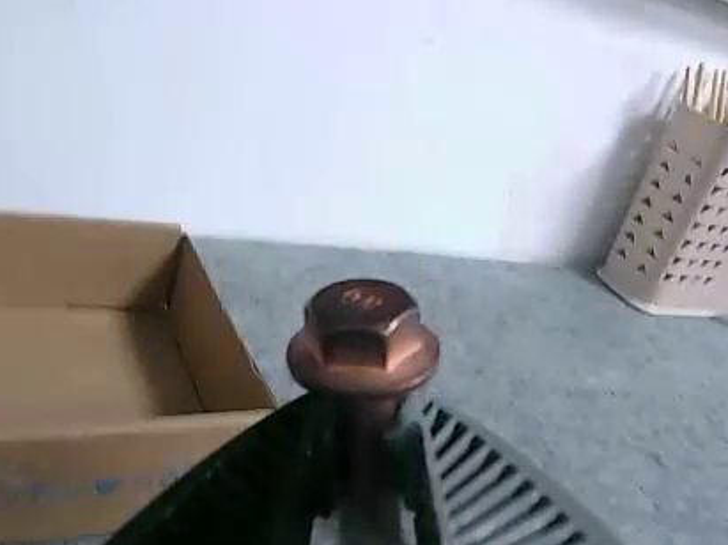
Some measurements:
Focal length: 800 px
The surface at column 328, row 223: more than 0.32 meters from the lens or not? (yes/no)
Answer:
Yes
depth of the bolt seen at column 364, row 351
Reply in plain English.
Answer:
Looks like 0.109 meters.
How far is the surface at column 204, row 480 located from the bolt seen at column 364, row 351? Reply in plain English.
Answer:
Roughly 0.028 meters in a straight line.
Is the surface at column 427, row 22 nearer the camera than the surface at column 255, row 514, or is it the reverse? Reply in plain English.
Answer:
The surface at column 255, row 514.
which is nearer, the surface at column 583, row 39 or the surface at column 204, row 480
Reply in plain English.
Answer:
The surface at column 204, row 480 is nearer.
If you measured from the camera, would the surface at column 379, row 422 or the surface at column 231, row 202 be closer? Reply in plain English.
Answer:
The surface at column 379, row 422 is nearer the lens.
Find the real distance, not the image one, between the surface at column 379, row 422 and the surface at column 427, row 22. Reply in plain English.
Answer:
I get 0.436 meters.
